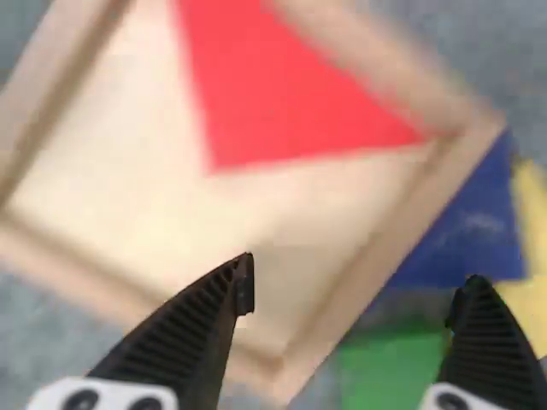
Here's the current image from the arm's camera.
- distance camera the point at (276, 125)
No need to be exact. Don't use digits.
- One hundred twenty-one millimetres
- distance camera the red triangle at (282, 102)
No need to be exact. Don't use digits.
- One hundred twenty millimetres
- distance camera the point at (323, 357)
No need to be exact. Don't use digits.
- One hundred thirty-one millimetres
- distance camera the point at (152, 85)
No need to be exact. Don't use digits.
- One hundred sixteen millimetres
- distance camera the point at (308, 74)
No need to be exact. Don't use digits.
- One hundred twenty millimetres
- distance camera the point at (213, 331)
No need to be exact. Don't use digits.
- Ninety-three millimetres
- how far away is the point at (521, 78) from the camera in this shot
No need to be exact. Don't use digits.
- One hundred twenty-seven millimetres
- Please report the distance between the lens and the point at (336, 240). No need to be exact. Don't use digits.
- One hundred thirty-two millimetres
